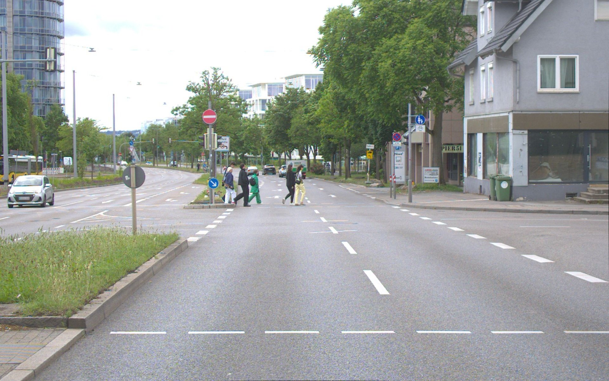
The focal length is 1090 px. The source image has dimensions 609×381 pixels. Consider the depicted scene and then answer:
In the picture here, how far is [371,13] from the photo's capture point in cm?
6402

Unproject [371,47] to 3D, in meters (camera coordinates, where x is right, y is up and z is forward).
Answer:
(3.89, 7.74, 60.93)

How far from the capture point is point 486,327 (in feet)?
35.0

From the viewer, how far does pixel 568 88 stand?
43.6 metres

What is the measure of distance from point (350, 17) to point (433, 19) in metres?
4.83

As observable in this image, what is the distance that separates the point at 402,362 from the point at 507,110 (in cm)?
3906

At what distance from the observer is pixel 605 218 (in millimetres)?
34255

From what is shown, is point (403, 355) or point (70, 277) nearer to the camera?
point (403, 355)

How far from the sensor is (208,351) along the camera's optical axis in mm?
9119

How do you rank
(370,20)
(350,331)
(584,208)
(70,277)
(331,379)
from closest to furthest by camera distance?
(331,379) → (350,331) → (70,277) → (584,208) → (370,20)

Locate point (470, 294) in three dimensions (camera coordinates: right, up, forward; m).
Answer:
(2.07, -1.32, 13.42)

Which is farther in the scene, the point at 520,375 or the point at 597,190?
the point at 597,190

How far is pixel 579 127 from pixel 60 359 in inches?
1487

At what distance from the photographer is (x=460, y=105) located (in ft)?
199

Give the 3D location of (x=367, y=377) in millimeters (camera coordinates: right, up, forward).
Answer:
(480, -1397, 8032)

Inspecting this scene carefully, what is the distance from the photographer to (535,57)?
4353 centimetres

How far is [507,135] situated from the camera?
47.0 m

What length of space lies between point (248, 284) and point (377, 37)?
160 ft

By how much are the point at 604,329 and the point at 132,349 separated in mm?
4660

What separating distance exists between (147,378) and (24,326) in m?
2.29

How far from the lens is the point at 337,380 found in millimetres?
8018

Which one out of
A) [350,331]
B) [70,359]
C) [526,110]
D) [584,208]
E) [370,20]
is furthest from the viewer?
[370,20]
